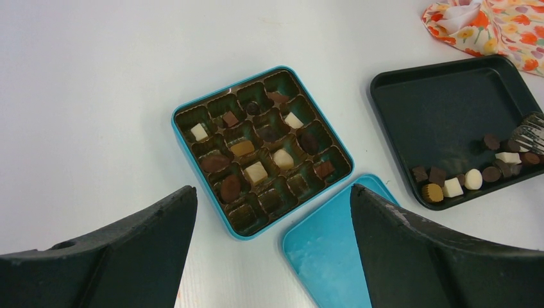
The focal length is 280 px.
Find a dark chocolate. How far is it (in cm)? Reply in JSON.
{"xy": [231, 186], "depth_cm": 35.1}
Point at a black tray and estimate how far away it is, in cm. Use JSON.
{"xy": [446, 102], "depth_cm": 50.9}
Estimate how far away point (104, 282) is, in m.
0.068
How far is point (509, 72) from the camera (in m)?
0.548
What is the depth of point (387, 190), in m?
0.421
